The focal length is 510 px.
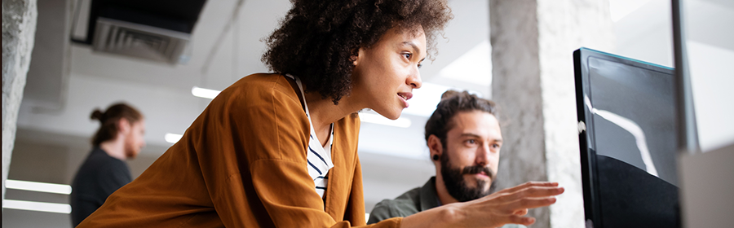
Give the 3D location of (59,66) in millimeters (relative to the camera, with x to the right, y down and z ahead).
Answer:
(-3102, -481, 5125)

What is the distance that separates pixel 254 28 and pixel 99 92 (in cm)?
324

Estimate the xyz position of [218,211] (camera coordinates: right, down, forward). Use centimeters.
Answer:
(-30, 19, 101)

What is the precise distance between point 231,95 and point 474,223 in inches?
21.9

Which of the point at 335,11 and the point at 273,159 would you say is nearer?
the point at 273,159

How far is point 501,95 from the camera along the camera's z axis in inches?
92.8

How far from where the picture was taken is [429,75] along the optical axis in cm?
652

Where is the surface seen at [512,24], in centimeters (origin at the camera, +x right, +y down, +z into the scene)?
(67, -42, 235)

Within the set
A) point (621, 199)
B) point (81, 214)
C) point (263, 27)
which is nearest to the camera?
point (621, 199)

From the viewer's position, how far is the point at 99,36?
144 inches

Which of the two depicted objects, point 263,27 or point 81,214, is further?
point 263,27

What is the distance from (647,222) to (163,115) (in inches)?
292

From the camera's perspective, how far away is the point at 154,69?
685 centimetres

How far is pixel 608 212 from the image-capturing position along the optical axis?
0.91 metres

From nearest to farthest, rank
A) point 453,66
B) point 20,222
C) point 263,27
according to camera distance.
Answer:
point 263,27 < point 453,66 < point 20,222

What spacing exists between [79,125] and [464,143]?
6.79 metres

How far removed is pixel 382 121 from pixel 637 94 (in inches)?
269

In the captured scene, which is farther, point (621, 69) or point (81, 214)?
point (81, 214)

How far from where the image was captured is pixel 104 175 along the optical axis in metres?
2.73

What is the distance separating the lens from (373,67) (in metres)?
1.26

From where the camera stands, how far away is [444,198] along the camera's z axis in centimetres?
199

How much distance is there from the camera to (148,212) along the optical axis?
1.07 meters

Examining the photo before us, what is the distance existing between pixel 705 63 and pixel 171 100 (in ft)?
25.3
